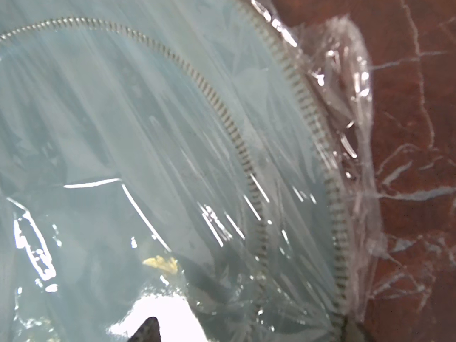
I need to center on the plate seen at [97, 107]. Shift left or right? Left
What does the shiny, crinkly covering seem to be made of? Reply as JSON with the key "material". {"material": "clear plastic"}
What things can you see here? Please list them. plastic-wrapped rounded pale blue item, reddish-brown marbled surface
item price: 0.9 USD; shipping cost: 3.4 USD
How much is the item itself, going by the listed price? 0.9 USD
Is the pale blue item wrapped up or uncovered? wrapped up
